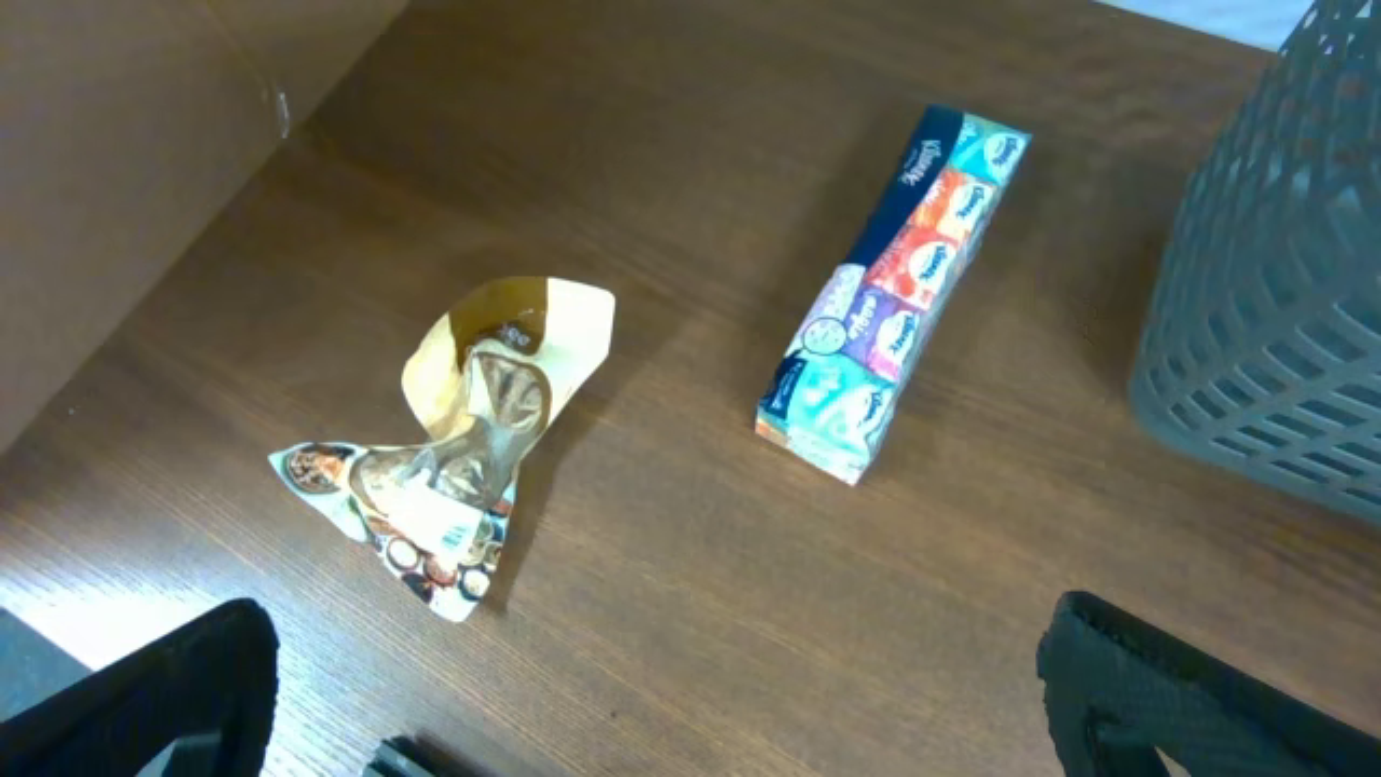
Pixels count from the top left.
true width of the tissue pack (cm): 6.6
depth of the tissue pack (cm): 42.8
